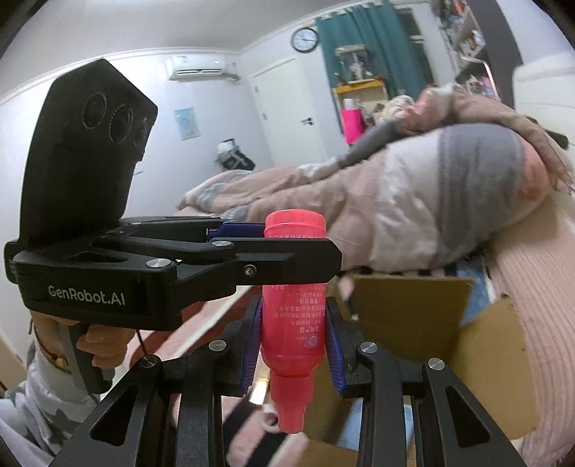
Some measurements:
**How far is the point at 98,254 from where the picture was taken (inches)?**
2.2in.

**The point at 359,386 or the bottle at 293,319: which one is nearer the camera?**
The point at 359,386.

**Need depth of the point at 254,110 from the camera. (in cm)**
321.4cm.

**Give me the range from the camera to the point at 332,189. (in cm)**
51.5cm.

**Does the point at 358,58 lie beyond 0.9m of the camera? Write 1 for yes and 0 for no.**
1

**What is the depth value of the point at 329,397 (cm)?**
18.9cm.

